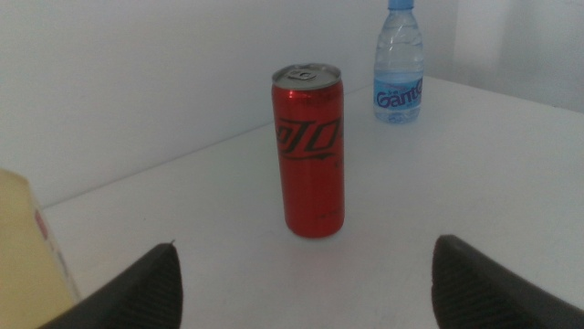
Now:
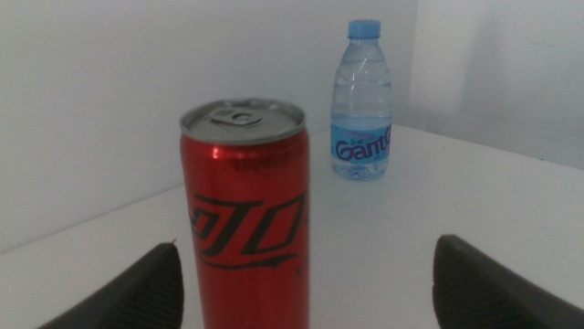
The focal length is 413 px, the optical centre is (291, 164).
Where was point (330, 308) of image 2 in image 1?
[363, 204]
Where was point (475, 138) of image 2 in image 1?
[512, 90]
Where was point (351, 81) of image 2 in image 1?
[389, 44]
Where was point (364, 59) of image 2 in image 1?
[400, 26]
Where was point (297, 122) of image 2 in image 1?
[336, 77]
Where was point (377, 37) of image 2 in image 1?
[411, 7]
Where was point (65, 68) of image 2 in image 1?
[182, 41]
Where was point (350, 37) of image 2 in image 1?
[390, 8]
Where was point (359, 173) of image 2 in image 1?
[396, 117]
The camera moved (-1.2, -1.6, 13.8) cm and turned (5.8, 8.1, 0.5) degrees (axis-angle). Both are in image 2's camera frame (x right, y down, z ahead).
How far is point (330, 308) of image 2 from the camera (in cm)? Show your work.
In image 1: (363, 204)
Lens distortion: small
With the camera's turn undone = (363, 204) rotated by (-5.8, -8.1, -0.5) degrees = (305, 246)
Disparity in y = 246 - 308 = -62 px
Pixels from centre = 246 - 164 = 82 px
Depth = (focal length * move down - pixels from centre * move ahead) / disparity = (413 * (-1.6) - 82 * 13.8) / (-62) = (-660.8 - 1131.6) / (-62) = -1792.4 / (-62) = 28.9 cm
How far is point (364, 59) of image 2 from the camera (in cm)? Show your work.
In image 1: (400, 26)
Lens distortion: small
With the camera's turn undone = (400, 26) rotated by (-5.8, -8.1, -0.5) degrees = (336, 73)
Disparity in x = 336 - 364 = -28 px
Pixels from centre = 336 - 291 = 45 px
Depth = (focal length * move right - pixels from centre * move ahead) / disparity = (413 * (-1.2) - 45 * 13.8) / (-28) = (-495.6 - 621) / (-28) = -1116.6 / (-28) = 39.9 cm
